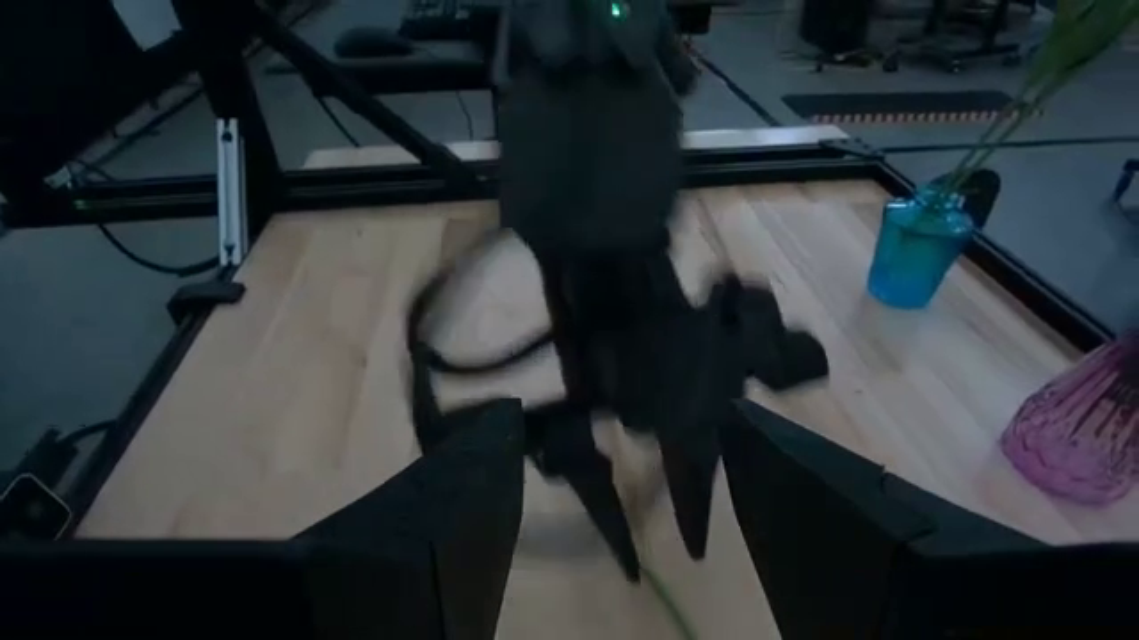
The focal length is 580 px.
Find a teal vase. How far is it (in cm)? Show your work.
Location: (928, 223)
Endpoints: (909, 308), (935, 192)
Size in the image = √((935 − 909)² + (308 − 192)²) = 119 px
Actual size ≈ 9.9 cm
Depth = focal length × actual size ÷ size in the image = 580 × 9.9 ÷ 119 = 48.3 cm
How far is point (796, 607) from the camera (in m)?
0.077
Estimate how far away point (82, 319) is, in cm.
50.0
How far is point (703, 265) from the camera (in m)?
0.555
